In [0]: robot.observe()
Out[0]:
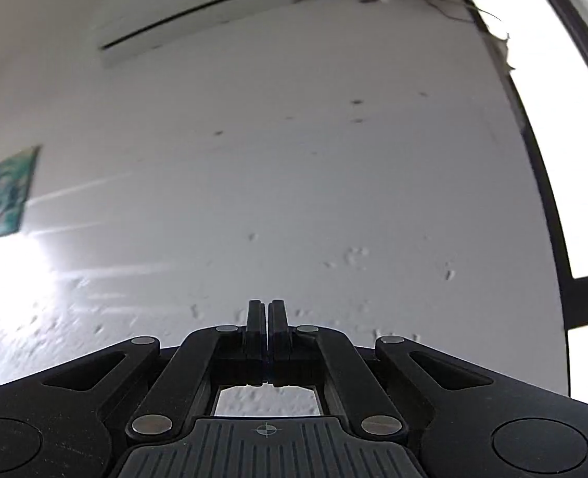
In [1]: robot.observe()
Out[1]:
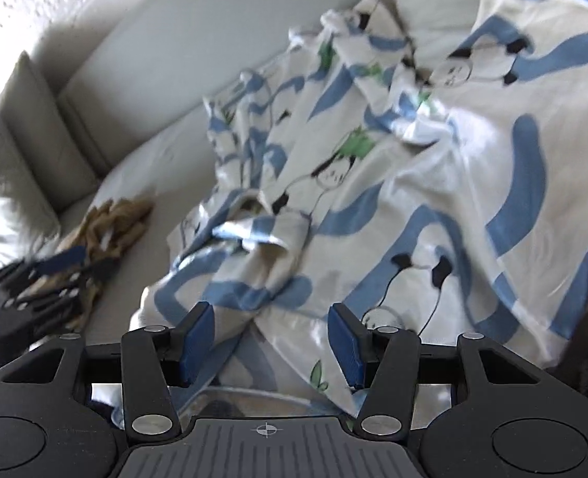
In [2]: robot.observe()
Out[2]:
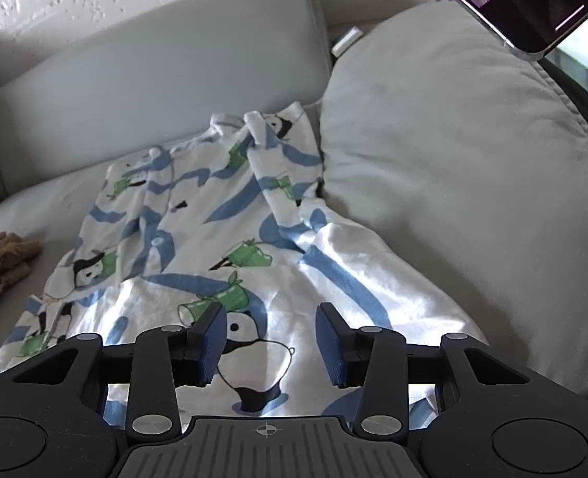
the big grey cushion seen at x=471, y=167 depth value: 309mm
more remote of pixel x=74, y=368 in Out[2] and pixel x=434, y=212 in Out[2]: pixel x=434, y=212 in Out[2]
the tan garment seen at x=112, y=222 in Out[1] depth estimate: 554mm
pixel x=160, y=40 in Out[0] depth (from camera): 1242mm
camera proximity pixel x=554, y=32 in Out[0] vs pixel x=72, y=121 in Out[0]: pixel x=554, y=32 in Out[0]
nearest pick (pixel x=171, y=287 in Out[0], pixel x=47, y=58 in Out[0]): pixel x=171, y=287 in Out[0]
